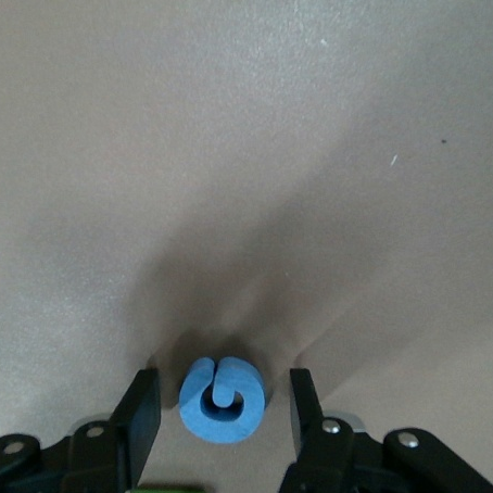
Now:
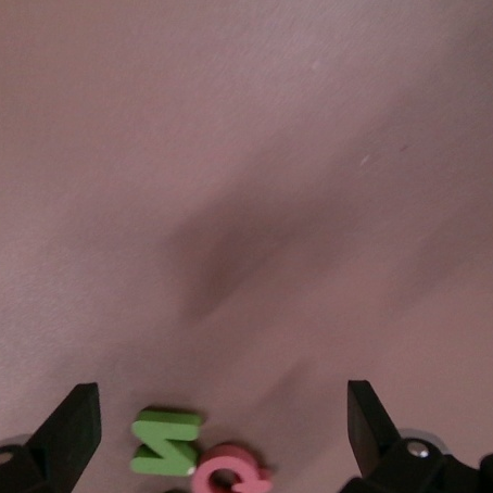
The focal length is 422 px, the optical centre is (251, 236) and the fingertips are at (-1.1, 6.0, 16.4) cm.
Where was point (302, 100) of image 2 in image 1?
[310, 87]
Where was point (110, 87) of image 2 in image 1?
[63, 88]
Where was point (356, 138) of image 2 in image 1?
[383, 131]
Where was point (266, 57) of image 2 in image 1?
[260, 35]
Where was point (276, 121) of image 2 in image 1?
[278, 116]
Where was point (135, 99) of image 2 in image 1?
[96, 101]
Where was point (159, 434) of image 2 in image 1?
out of view
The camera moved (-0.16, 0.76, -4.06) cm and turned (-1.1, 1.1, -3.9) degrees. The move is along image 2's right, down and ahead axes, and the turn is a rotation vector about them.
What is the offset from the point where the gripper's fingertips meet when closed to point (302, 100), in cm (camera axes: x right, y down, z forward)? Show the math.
Match in image 1: (310, 87)
Lens distortion: small
With the camera's turn undone = (310, 87) rotated by (1.1, -1.1, 3.9) degrees = (312, 82)
Shift in y = 82 - 100 = -18 px
Pixels from centre = 82 - 236 = -154 px
Depth = (focal length · move down - pixels from centre · move ahead) / shift = (422 · 0.76 - (-154) · (-4.06)) / (-18) = (320.72 - 625.24) / (-18) = -304.52 / (-18) = 16.9 cm
Right of the camera = (x - centre x) · depth / focal length = (302 - 251) · 16.9 / 422 = 2.0 cm
Down from the camera = (y - centre y) · depth / focal length = (100 - 236) · 16.9 / 422 = -5.4 cm
Offset = (right, down, depth) - fingertips = (2.0, -5.4, 16.9) - (-1.1, 6.0, 16.4) = (3.1, -11.4, 0.5) cm
If I closed now, would that point be between the fingertips? no
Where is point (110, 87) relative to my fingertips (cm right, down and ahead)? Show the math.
Match in image 1: (63, 88)
Lens distortion: small
With the camera's turn undone = (63, 88) rotated by (1.1, -1.1, 3.9) degrees = (63, 65)
Shift in x = 63 - 110 = -47 px
Pixels from centre = 63 - 251 = -188 px
Depth = (focal length · move right - pixels from centre · move ahead) / shift = (422 · (-0.16) - (-188) · (-4.06)) / (-47) = (-67.52 - 763.28) / (-47) = -830.8 / (-47) = 17.7 cm
Right of the camera = (x - centre x) · depth / focal length = (110 - 251) · 17.7 / 422 = -5.9 cm
Down from the camera = (y - centre y) · depth / focal length = (87 - 236) · 17.7 / 422 = -6.2 cm
Offset = (right, down, depth) - fingertips = (-5.9, -6.2, 17.7) - (-1.1, 6.0, 16.4) = (-4.8, -12.2, 1.3) cm
If I closed now, would that point be between the fingertips? no
